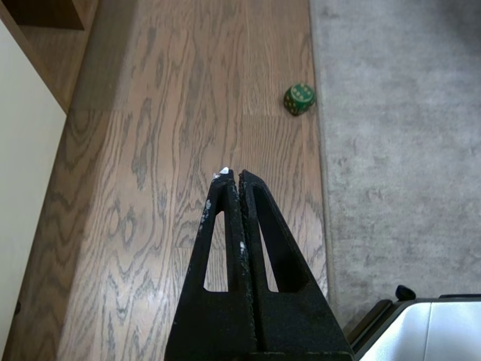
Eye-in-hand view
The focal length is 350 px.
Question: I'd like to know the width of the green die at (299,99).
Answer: 6.5 cm

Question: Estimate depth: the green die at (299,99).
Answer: 73.4 cm

